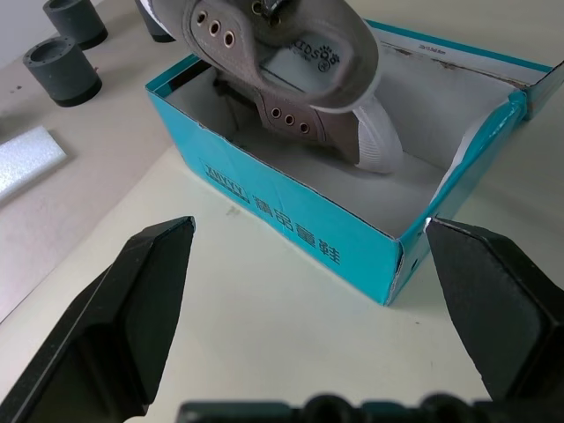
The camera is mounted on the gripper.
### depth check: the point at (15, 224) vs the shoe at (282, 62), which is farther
point at (15, 224)

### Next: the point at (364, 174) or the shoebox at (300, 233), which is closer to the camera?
shoebox at (300, 233)

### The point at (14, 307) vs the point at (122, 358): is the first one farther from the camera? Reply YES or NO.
YES.

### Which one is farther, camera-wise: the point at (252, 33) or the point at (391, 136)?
point at (391, 136)

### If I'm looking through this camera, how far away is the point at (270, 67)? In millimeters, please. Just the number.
183

